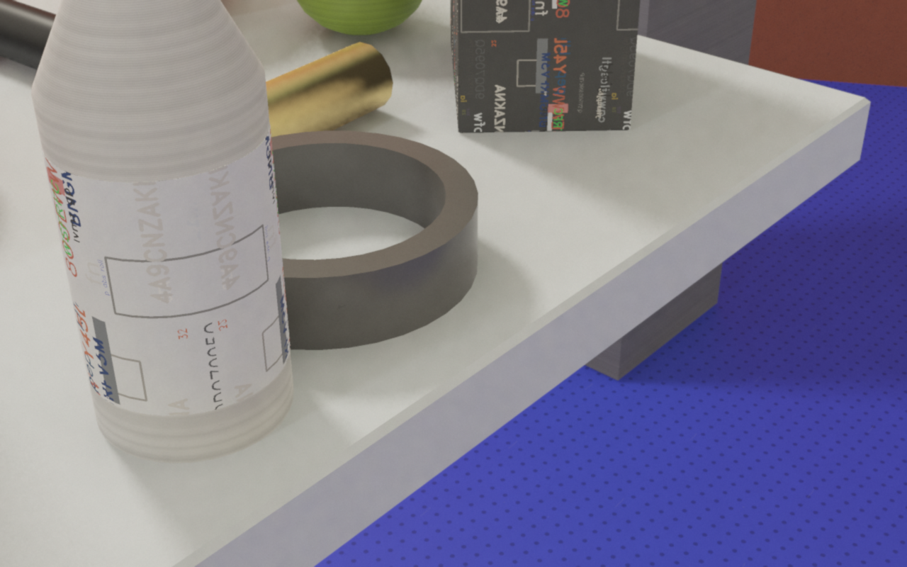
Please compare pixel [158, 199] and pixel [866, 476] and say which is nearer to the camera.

pixel [158, 199]

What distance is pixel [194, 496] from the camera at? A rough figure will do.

12 inches

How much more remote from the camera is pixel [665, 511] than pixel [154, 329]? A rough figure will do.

51 inches

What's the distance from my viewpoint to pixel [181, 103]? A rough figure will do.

10 inches

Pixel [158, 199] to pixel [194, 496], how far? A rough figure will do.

3 inches

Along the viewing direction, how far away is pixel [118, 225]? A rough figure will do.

11 inches

